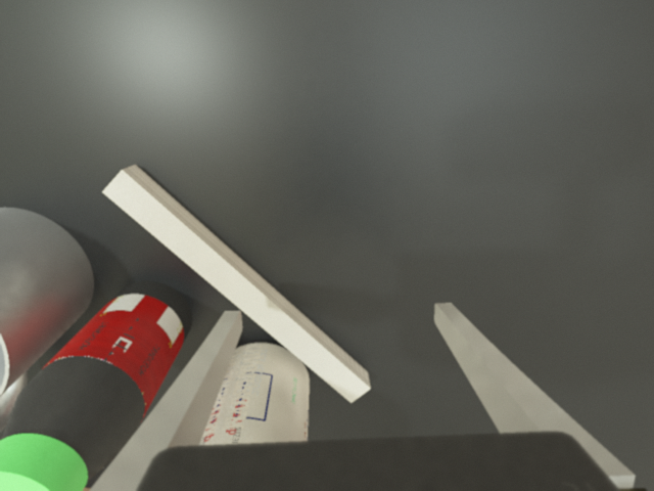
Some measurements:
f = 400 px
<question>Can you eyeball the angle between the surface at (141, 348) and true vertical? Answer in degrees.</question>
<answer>0°</answer>
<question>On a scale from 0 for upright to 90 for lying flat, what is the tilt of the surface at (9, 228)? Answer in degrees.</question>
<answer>2°</answer>
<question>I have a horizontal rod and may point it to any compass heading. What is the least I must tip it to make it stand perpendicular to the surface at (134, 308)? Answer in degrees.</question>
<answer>0°</answer>
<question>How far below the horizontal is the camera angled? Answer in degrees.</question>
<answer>69°</answer>
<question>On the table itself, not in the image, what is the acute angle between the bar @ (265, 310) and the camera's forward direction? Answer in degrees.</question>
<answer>40°</answer>
